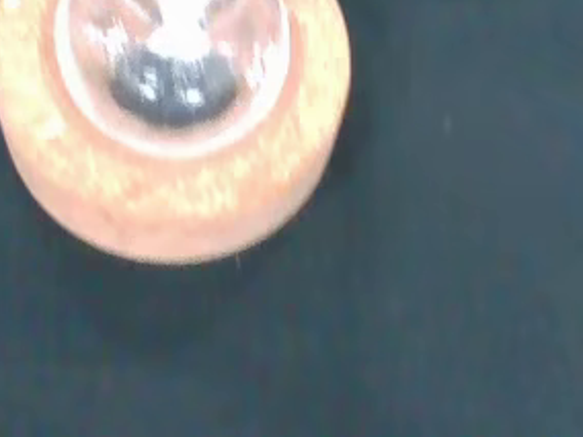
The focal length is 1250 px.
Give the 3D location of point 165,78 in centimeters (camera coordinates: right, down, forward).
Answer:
(-2.6, -2.9, 26.2)

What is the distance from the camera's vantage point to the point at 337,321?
289mm

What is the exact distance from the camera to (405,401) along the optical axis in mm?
286

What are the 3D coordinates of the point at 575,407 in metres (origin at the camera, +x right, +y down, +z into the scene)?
(0.066, 0.044, 0.289)

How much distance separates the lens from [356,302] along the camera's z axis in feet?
0.955

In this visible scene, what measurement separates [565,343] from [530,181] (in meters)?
0.040

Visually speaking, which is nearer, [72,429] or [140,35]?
[140,35]

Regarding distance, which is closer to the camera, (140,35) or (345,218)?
(140,35)

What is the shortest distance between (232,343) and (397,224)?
0.048m

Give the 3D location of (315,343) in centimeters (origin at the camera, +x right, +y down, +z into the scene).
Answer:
(0.5, 2.9, 28.8)

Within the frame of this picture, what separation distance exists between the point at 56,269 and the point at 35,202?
0.017 meters

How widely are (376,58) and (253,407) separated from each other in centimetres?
9.1

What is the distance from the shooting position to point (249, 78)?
0.269m

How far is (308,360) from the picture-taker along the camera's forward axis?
0.286m

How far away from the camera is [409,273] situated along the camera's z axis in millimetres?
295

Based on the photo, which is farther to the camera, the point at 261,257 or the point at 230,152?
the point at 261,257

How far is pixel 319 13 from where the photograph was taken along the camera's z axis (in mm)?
282

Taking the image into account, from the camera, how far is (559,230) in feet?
0.988

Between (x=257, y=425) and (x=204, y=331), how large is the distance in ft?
0.079

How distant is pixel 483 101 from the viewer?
30.9cm

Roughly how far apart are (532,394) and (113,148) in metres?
0.110
